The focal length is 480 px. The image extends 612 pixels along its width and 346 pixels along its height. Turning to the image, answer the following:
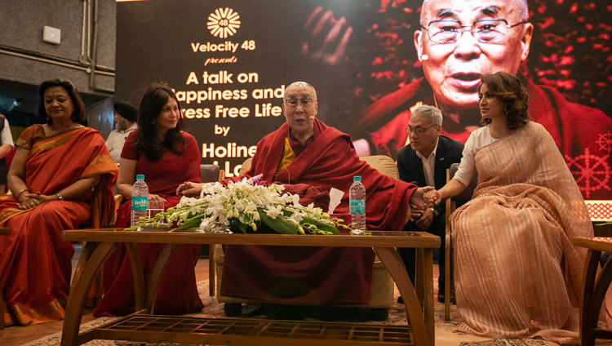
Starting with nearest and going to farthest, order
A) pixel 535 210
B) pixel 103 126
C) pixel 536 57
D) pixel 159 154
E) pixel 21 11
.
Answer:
pixel 535 210, pixel 159 154, pixel 536 57, pixel 21 11, pixel 103 126

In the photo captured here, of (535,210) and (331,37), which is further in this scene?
(331,37)

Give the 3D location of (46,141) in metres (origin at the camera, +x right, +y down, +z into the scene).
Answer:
(-1.85, -0.22, 3.43)

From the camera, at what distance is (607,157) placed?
5211mm

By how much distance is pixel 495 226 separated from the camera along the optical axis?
266cm

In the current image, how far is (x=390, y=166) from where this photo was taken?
3523 millimetres

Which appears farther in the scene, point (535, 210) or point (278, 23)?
point (278, 23)

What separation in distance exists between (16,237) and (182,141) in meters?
1.17

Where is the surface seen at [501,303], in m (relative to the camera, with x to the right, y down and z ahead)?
(1.02, 0.68, 2.51)

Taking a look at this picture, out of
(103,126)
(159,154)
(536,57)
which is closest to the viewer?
(159,154)

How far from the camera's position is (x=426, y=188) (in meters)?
2.77

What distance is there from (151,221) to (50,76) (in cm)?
694

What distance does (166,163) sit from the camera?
10.7 ft

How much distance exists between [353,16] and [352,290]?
3.92 meters

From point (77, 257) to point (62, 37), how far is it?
152 inches

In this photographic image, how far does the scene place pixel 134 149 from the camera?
327cm

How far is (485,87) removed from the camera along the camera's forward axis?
3072mm

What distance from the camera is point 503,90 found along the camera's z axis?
301cm

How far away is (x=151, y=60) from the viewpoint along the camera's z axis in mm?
6199

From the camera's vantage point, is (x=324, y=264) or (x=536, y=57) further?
(x=536, y=57)

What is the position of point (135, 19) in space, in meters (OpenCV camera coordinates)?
(-2.23, -2.01, 6.26)

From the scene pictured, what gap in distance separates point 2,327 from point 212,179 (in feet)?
6.21

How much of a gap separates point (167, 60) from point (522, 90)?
4.52 m
